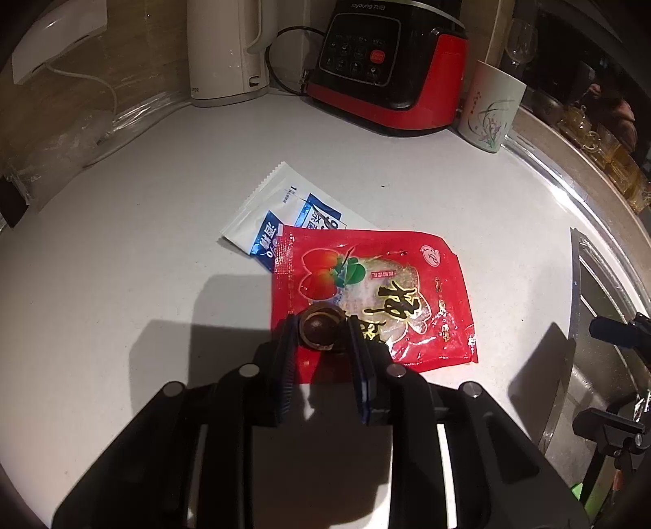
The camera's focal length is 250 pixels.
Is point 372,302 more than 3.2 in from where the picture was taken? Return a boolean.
True
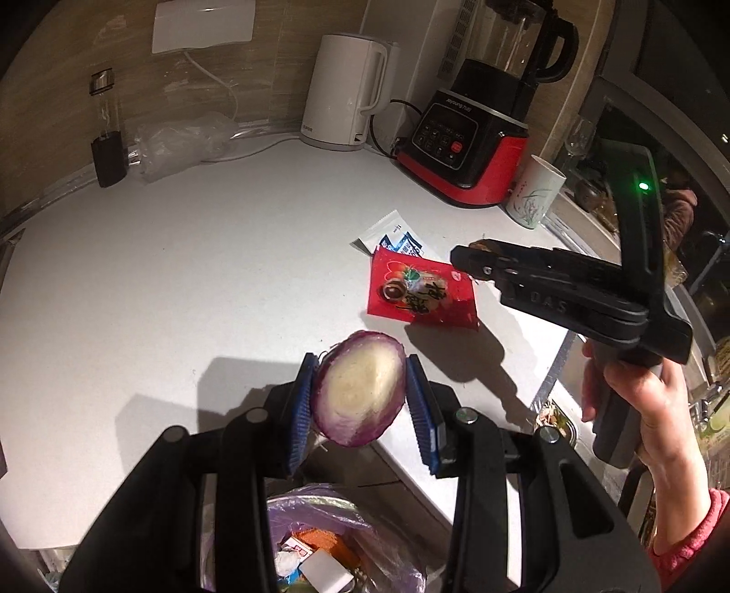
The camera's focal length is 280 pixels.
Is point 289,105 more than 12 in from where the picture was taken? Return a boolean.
True
